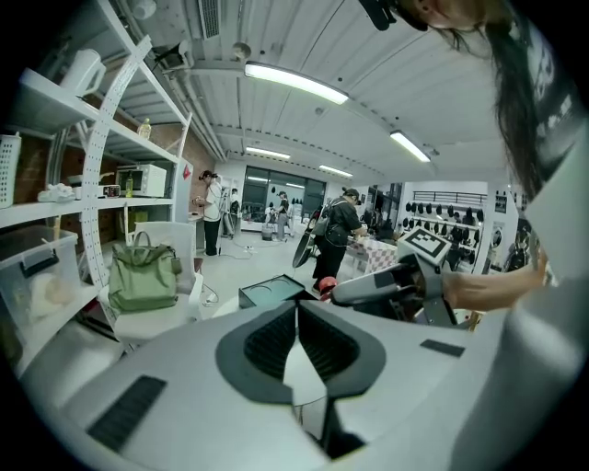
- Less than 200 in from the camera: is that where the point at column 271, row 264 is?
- Yep
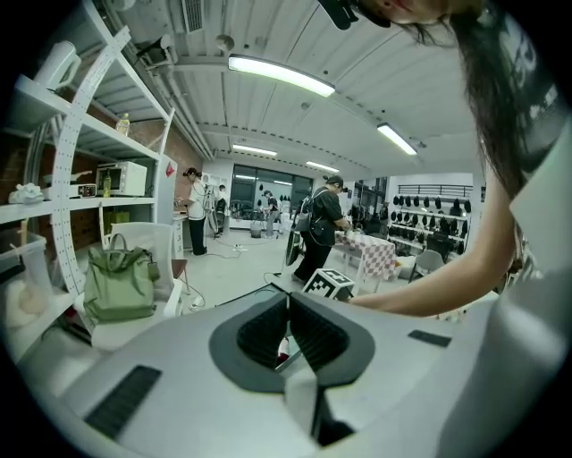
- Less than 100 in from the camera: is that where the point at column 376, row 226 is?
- Nope
